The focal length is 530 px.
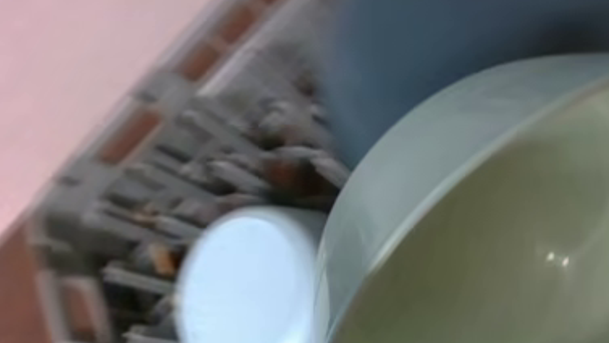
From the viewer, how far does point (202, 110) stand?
42.2 centimetres

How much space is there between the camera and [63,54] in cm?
49.5

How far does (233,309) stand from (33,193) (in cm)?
41.1

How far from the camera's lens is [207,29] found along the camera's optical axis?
1.262ft

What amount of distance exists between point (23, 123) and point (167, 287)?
0.873 ft

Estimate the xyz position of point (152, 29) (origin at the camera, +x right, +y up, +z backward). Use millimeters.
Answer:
(-147, 136, -516)

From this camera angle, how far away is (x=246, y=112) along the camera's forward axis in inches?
16.89

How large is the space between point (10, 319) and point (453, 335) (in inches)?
21.17

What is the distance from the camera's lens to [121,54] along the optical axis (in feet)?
1.704

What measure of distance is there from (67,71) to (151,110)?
0.157m

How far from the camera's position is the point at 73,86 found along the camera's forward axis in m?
0.521

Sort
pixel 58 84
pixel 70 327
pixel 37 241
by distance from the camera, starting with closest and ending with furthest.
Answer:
pixel 70 327 < pixel 37 241 < pixel 58 84

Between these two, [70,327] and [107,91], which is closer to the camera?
[70,327]

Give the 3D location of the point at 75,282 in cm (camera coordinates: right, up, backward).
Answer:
(-17.5, -8.4, -39.4)

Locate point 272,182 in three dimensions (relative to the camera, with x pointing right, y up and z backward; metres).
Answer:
(-0.025, -0.008, -0.403)

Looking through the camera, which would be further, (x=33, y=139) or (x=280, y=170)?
(x=33, y=139)

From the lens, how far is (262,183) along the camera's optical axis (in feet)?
1.318

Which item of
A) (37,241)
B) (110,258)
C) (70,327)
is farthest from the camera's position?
(110,258)

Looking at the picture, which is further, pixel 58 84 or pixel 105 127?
pixel 58 84

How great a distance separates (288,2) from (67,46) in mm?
230

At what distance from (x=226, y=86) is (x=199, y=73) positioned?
0.023 m

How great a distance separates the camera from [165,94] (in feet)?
1.323

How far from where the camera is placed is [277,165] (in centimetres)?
40.7
